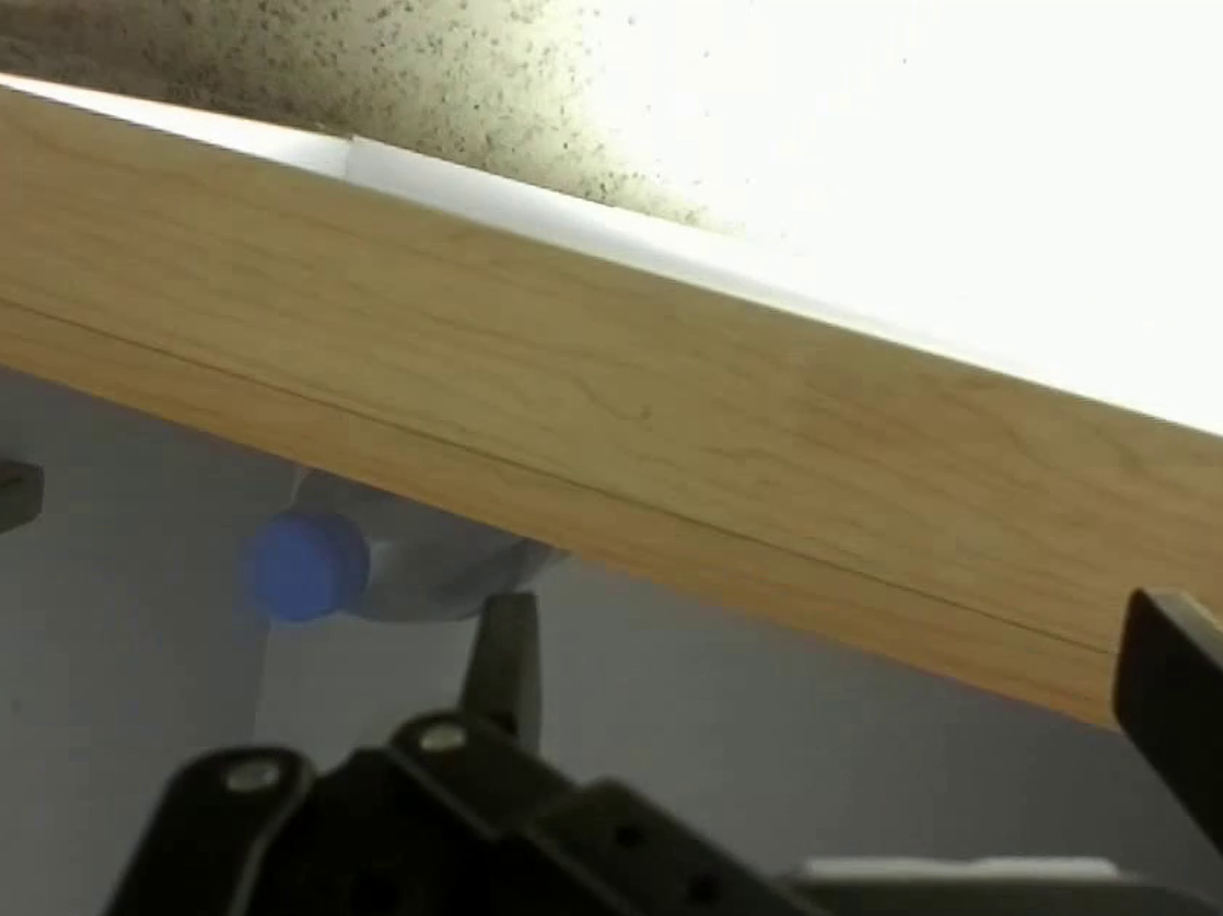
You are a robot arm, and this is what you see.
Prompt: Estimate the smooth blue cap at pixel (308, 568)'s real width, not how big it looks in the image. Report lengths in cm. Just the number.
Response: 3.3

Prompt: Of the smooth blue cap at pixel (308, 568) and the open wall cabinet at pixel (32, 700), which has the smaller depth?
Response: smooth blue cap

